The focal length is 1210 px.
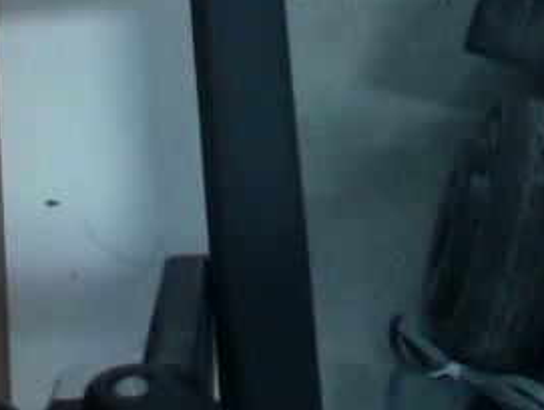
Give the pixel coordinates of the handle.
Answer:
(237, 57)

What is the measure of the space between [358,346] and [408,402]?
6.4 centimetres

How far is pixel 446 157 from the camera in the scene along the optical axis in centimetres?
69.5

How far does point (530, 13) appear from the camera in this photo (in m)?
0.614

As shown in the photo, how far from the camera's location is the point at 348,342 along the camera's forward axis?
68.2cm

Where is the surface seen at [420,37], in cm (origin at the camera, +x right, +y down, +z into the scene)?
(8.7, -9.8, 70.3)

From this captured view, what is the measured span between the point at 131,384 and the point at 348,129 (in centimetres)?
56.4

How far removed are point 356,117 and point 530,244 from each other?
15.1 centimetres

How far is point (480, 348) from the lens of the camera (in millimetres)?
595

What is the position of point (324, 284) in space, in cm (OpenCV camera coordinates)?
(2.9, 4.5, 68.5)

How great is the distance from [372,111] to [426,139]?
0.035 metres

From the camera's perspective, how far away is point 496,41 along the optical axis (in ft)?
2.018

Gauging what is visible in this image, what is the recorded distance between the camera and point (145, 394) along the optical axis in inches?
5.33

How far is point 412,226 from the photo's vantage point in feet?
2.263

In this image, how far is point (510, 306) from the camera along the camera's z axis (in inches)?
23.17
